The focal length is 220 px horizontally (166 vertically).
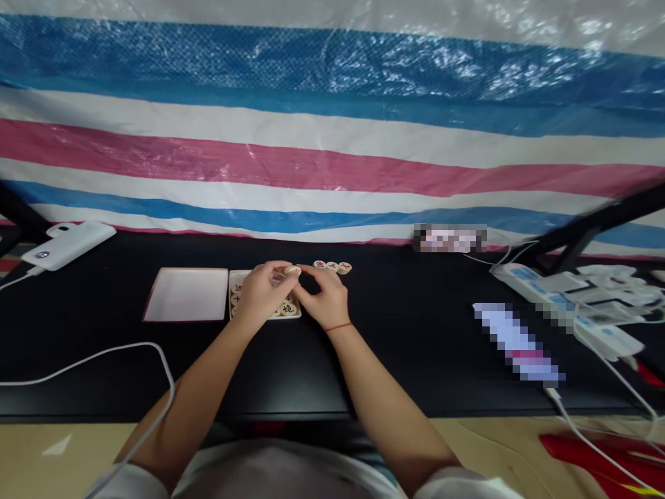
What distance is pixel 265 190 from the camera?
13.30 inches

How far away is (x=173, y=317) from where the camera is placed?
28.8cm

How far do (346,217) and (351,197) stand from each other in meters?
0.066

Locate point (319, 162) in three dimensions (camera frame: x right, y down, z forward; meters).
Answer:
(-0.020, -0.167, 0.327)

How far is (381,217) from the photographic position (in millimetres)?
498

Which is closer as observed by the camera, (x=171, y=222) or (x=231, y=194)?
(x=231, y=194)

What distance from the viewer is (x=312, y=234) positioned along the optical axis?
49.6 centimetres

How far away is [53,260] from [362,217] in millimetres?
584

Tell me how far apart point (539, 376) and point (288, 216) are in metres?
0.518

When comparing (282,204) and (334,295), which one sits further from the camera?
(282,204)

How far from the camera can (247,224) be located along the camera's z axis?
0.388 metres

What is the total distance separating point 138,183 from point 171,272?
0.205 metres

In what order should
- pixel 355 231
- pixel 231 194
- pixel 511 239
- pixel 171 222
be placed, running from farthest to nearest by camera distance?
1. pixel 511 239
2. pixel 355 231
3. pixel 171 222
4. pixel 231 194

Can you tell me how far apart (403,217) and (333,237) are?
14.9 centimetres

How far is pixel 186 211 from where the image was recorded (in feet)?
1.099

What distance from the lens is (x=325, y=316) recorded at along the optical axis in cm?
33.3

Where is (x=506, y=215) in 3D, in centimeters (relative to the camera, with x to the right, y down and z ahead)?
(35.6, -10.0, 62.0)

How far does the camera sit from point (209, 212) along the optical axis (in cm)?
34.4

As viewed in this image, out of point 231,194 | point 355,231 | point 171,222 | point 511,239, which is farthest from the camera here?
point 511,239

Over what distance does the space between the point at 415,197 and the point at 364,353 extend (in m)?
0.345

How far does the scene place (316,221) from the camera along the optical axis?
43.0 centimetres

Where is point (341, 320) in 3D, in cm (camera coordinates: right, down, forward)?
(1.0, 13.8, 34.2)

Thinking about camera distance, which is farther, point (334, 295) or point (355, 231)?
point (355, 231)
